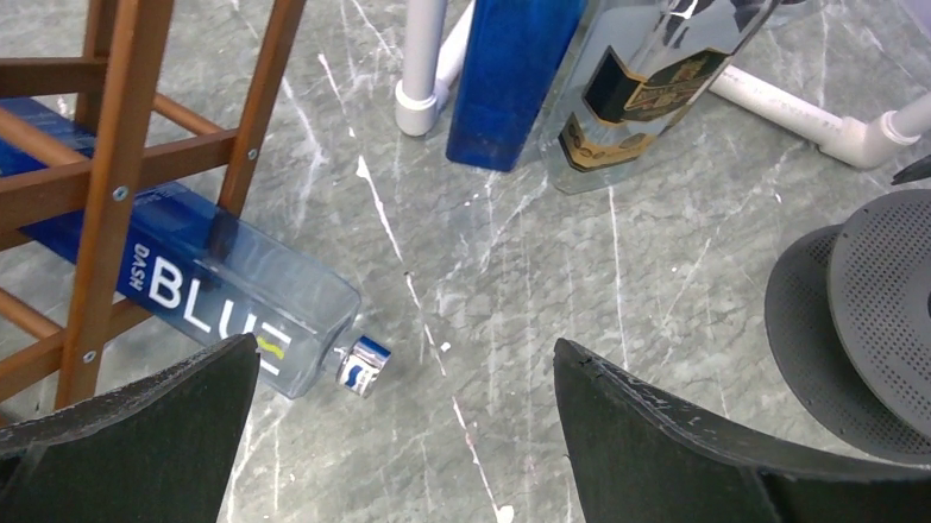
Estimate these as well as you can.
If the arm on the image's right takes whichever of the two is further right, which does it take, the bottle at (659, 48) or the grey disc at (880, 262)? the grey disc
If the arm reached for the image centre instead of the grey disc, which way would it need to shift to reach the grey disc, left or right? right
To move the bottle at (659, 48) farther from the frame's centre, would a right or left pan of the camera help? left
Suppose the image is a map with north at the bottom. Is the grey disc north of the bottle at (659, 48)? yes
